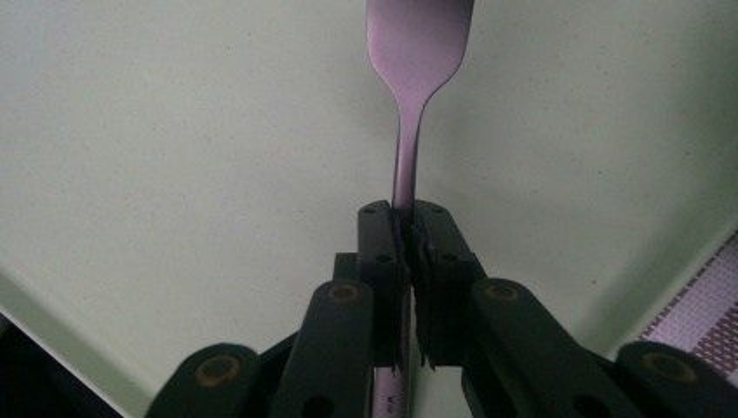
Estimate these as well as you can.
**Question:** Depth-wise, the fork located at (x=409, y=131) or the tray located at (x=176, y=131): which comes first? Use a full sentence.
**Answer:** When the fork located at (x=409, y=131) and the tray located at (x=176, y=131) are compared by distance to the camera, the closer is the fork.

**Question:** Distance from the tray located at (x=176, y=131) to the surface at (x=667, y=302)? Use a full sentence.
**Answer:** As the crow flies, the surface at (x=667, y=302) to the tray located at (x=176, y=131) is 184 mm.

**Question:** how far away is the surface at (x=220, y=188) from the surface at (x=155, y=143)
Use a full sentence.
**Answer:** Taking depth into account, the surface at (x=155, y=143) and the surface at (x=220, y=188) are 36 mm apart.

